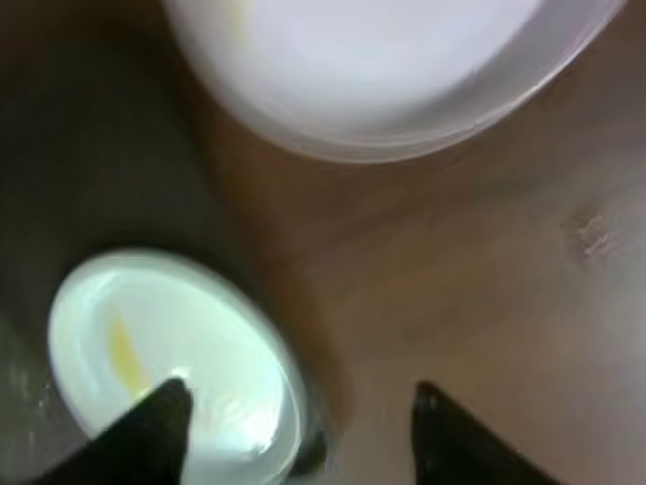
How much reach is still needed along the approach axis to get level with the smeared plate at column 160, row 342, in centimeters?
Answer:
Still 17.3 centimeters.
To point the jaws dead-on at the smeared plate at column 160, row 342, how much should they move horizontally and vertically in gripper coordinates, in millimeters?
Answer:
It's 96 millimeters to the left and 118 millimeters down in the gripper's frame.
